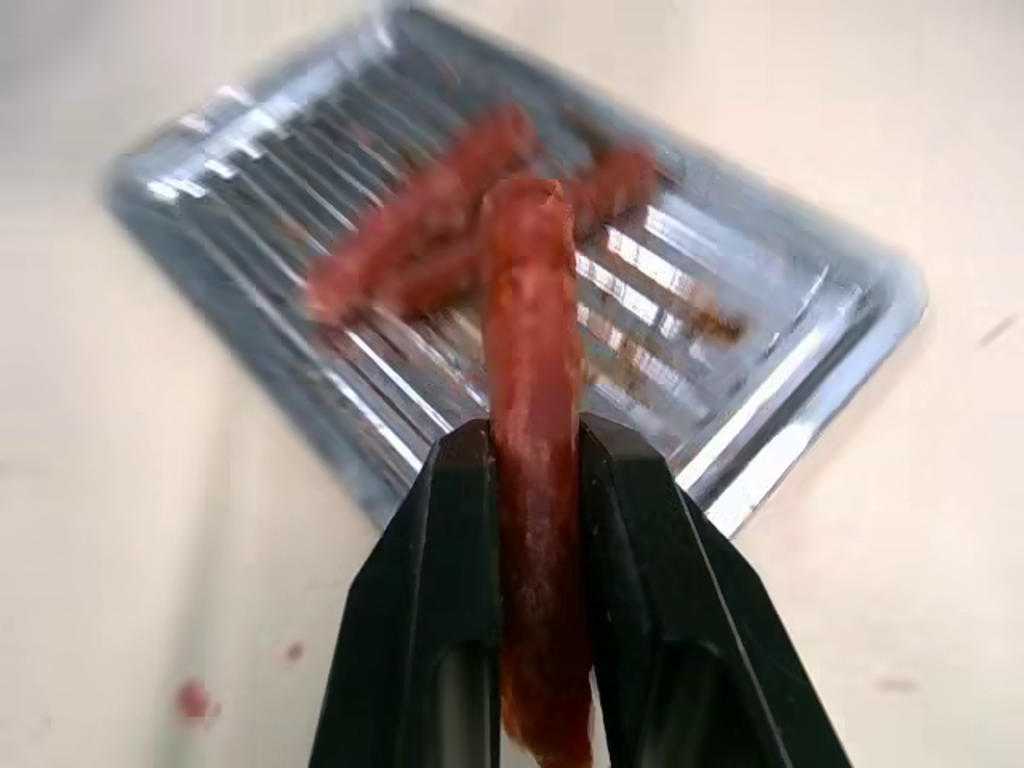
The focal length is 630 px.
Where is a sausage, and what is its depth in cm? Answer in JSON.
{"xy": [436, 204], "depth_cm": 19.7}
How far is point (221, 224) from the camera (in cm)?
22.0
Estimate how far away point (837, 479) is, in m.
0.158
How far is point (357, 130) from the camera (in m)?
0.233
